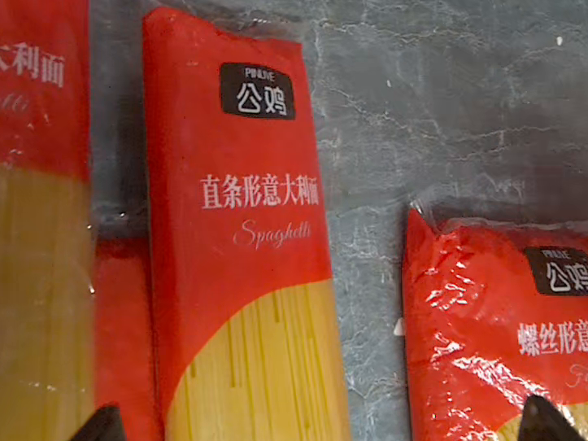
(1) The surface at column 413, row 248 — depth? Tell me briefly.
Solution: I'd say 279mm.
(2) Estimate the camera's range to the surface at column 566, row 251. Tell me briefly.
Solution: I'd estimate 298mm.
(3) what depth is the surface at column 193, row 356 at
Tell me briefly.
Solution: Close to 202mm.
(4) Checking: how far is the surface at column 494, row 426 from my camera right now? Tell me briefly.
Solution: Its depth is about 265mm.
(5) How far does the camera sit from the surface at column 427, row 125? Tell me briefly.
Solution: Roughly 310mm from the viewpoint.
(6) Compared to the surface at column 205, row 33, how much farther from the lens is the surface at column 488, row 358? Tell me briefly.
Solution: By about 54mm.
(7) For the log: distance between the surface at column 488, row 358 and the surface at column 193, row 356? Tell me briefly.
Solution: Somewhere around 143mm.
